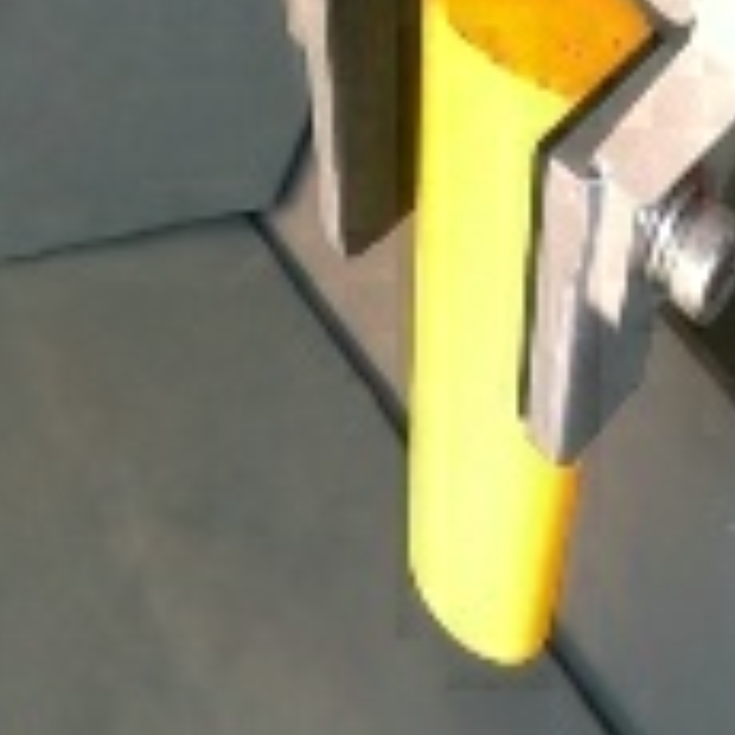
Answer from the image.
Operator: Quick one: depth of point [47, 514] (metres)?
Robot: 0.456 m
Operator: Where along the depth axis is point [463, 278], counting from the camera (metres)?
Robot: 0.144 m
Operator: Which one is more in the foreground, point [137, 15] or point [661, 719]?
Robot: point [661, 719]
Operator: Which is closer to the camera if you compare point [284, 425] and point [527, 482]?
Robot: point [527, 482]
